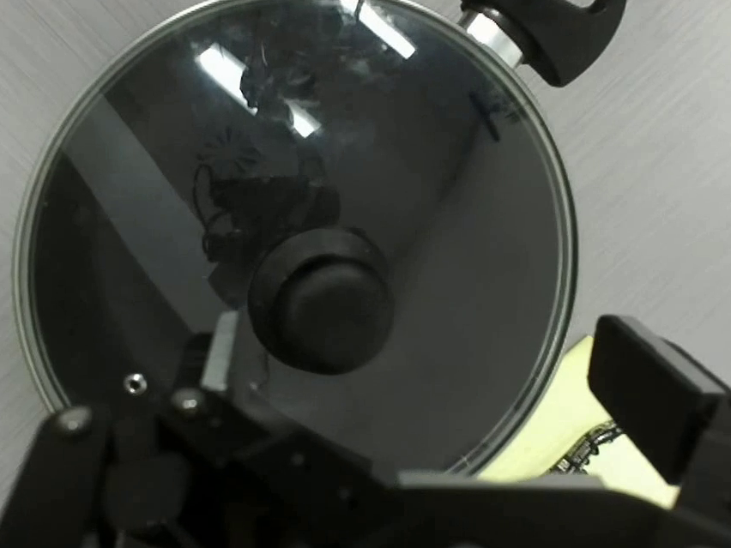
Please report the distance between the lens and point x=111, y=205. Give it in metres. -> 0.255
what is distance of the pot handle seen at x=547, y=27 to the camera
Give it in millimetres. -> 273
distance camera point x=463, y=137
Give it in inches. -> 10.7
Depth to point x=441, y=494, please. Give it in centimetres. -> 9.6
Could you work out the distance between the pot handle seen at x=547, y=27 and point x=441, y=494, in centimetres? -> 23.4
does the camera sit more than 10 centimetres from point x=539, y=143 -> yes
